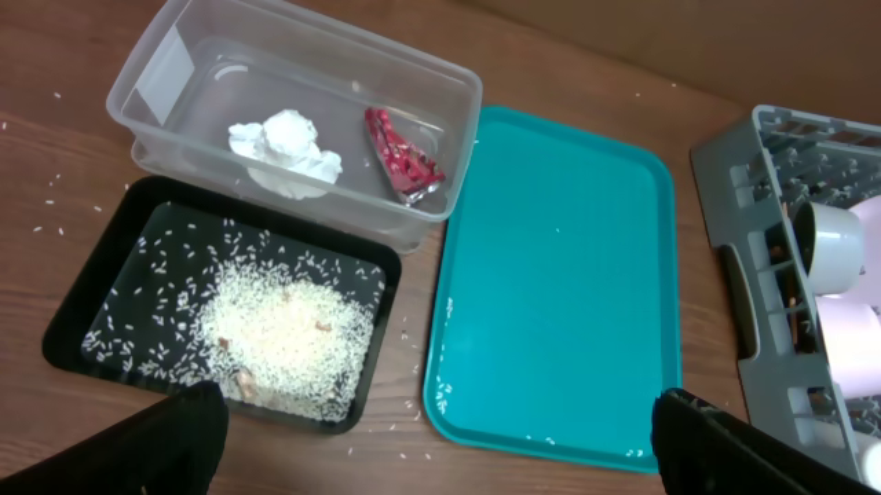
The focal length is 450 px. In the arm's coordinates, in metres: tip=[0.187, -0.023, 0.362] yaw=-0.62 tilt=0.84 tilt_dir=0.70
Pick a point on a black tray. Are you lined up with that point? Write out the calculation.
Black tray: at (95, 297)
Spot straight below the gripper: (337, 409)
Error right in the image ≈ -0.221 m
Error up in the image ≈ 0.091 m
Image right, in the arm's axes = (cos(yaw), sin(yaw)) = (cos(-0.62), sin(-0.62)) = (0.814, -0.581)
Image up, in the arm's axes = (-sin(yaw), cos(yaw)) = (0.581, 0.814)
Move = error right * image right + error up * image up = -0.221 * (0.814, -0.581) + 0.091 * (0.581, 0.814) = (-0.127, 0.202) m
Target = tip + move = (0.187, -0.023) + (-0.127, 0.202) = (0.060, 0.179) m
Length of the move = sqrt((-0.127)^2 + 0.202^2) = 0.239 m
Lined up (within 0.02 m)? 0.239 >= 0.02, so no
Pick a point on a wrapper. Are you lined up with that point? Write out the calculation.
Wrapper: at (401, 157)
Spot straight below the gripper: (337, 409)
Error right in the image ≈ 0.048 m
Error up in the image ≈ 0.272 m
Image right, in the arm's axes = (cos(yaw), sin(yaw)) = (cos(-0.62), sin(-0.62)) = (0.814, -0.581)
Image up, in the arm's axes = (-sin(yaw), cos(yaw)) = (0.581, 0.814)
Move = error right * image right + error up * image up = 0.048 * (0.814, -0.581) + 0.272 * (0.581, 0.814) = (0.197, 0.194) m
Target = tip + move = (0.187, -0.023) + (0.197, 0.194) = (0.384, 0.171) m
Length of the move = sqrt(0.197^2 + 0.194^2) = 0.276 m
Lined up (within 0.02 m)? 0.276 >= 0.02, so no
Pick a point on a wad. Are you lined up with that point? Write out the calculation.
Wad: at (287, 145)
Spot straight below the gripper: (337, 409)
Error right in the image ≈ -0.075 m
Error up in the image ≈ 0.258 m
Image right, in the arm's axes = (cos(yaw), sin(yaw)) = (cos(-0.62), sin(-0.62)) = (0.814, -0.581)
Image up, in the arm's axes = (-sin(yaw), cos(yaw)) = (0.581, 0.814)
Move = error right * image right + error up * image up = -0.075 * (0.814, -0.581) + 0.258 * (0.581, 0.814) = (0.089, 0.254) m
Target = tip + move = (0.187, -0.023) + (0.089, 0.254) = (0.276, 0.231) m
Length of the move = sqrt(0.089^2 + 0.254^2) = 0.269 m
Lined up (within 0.02 m)? 0.269 >= 0.02, so no
